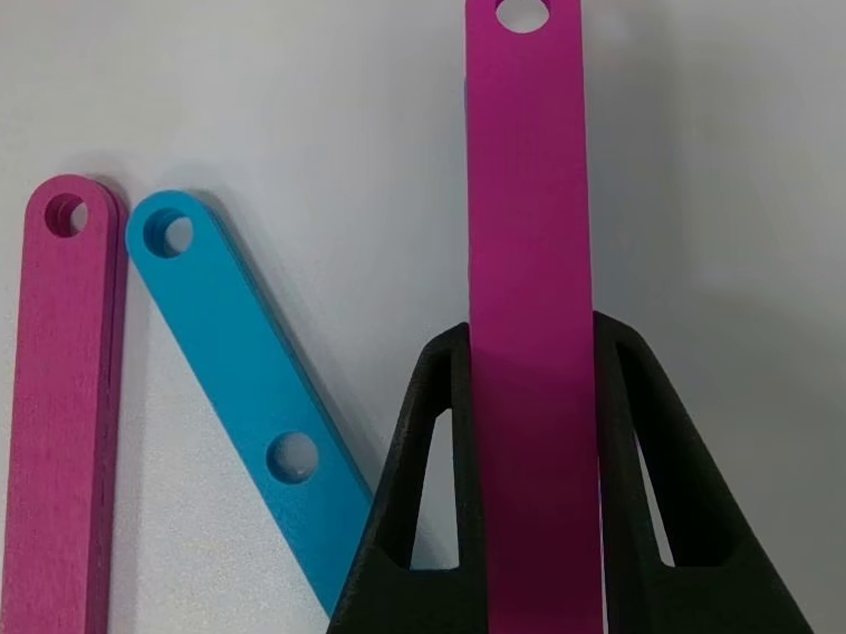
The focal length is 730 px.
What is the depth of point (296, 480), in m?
0.141
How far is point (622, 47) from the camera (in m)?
0.145
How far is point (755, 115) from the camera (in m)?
0.143
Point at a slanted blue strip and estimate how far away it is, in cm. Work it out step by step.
Location: (243, 380)
Opposite edges: (218, 417), (304, 369)
Span in the image = √((304 − 218)² + (417 − 369)²) = 98 px
True span ≈ 1.9 cm
Depth = focal length × true span ÷ span in the image = 730 × 1.9 ÷ 98 = 14.2 cm
